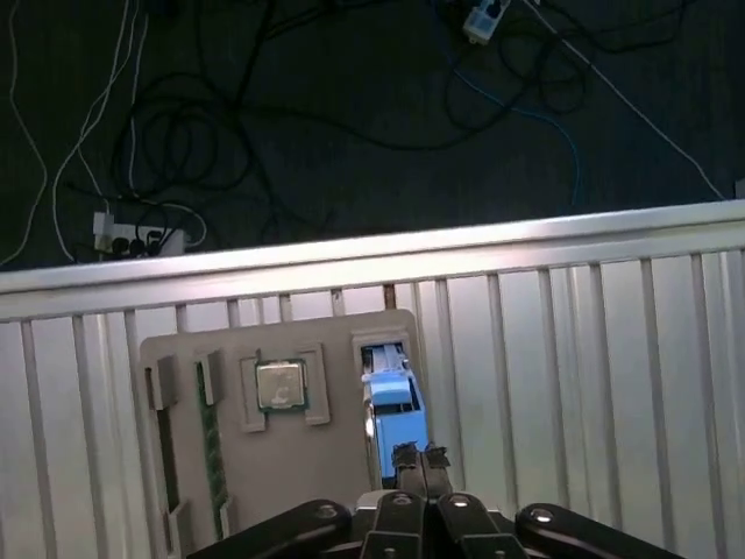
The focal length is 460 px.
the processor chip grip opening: 3 centimetres
